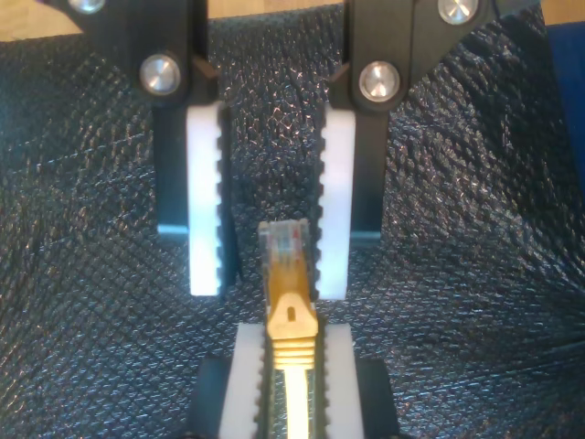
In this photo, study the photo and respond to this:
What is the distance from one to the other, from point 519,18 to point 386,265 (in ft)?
0.83

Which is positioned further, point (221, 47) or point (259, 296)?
point (221, 47)

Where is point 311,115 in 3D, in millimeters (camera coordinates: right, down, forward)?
(10, -87, 477)

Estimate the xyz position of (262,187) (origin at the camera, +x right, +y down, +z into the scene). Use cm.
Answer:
(-3.0, -2.5, 46.6)

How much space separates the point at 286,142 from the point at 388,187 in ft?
0.31

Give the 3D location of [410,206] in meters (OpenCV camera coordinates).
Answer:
(0.093, -0.009, 0.464)

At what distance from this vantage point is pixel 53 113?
1.569ft

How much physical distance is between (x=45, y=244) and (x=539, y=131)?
425mm

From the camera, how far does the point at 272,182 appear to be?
46.7cm

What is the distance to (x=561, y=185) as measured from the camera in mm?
469

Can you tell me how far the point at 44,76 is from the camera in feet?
1.59

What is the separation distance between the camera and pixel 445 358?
17.22 inches

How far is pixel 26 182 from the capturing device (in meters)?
0.47

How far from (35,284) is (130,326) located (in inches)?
3.41

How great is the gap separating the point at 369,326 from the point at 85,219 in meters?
0.25

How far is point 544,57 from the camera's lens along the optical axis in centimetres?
49.1

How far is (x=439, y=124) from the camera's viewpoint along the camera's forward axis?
47.5 cm

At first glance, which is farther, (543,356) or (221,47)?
(221,47)

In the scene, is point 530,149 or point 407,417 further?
point 530,149

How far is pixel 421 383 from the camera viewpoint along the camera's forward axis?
0.43 metres

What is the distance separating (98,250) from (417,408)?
0.28 metres
